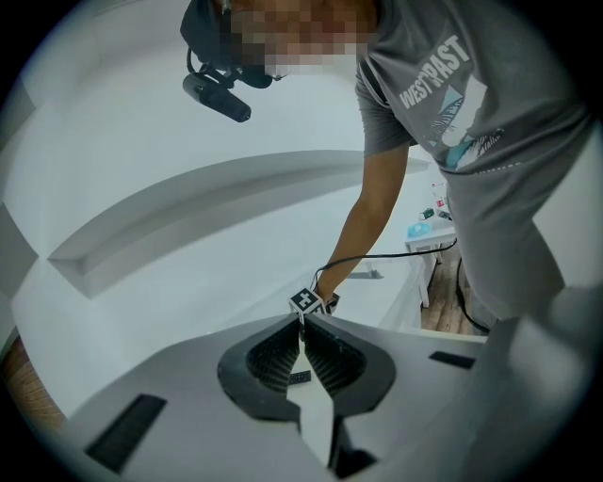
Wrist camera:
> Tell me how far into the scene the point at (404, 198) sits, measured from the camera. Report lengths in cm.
111.4 cm from the camera.
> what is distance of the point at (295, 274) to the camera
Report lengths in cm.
Depth: 57.7 cm.
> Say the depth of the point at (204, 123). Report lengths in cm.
I'd estimate 33.1 cm.
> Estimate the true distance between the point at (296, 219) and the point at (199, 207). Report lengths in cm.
It comes to 38.6 cm.
